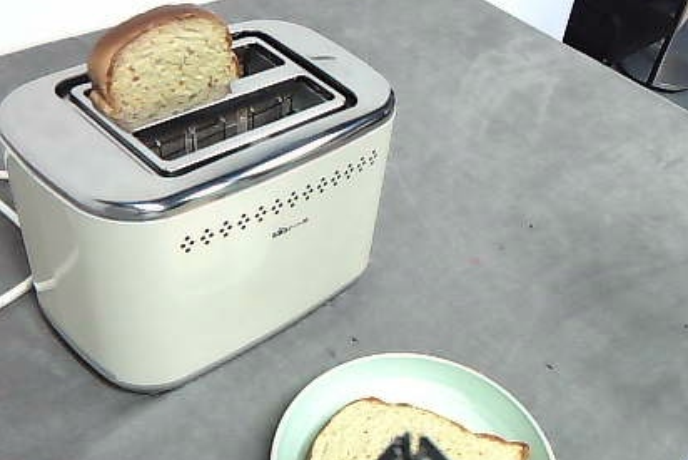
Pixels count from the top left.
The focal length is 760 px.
The answer for where the plate at (x=445, y=387) is vertically in the image relative to the bread at (x=167, y=61) is down.
Horizontal move in the image needed to bring the plate at (x=445, y=387) to the bread at (x=167, y=61): left.
Carrying the toaster at (x=186, y=233) to the plate at (x=445, y=387) means a horizontal move to the right in the frame.
Sliding the bread at (x=167, y=61) over to the toaster at (x=186, y=233) would move it in the image in this vertical direction: down.
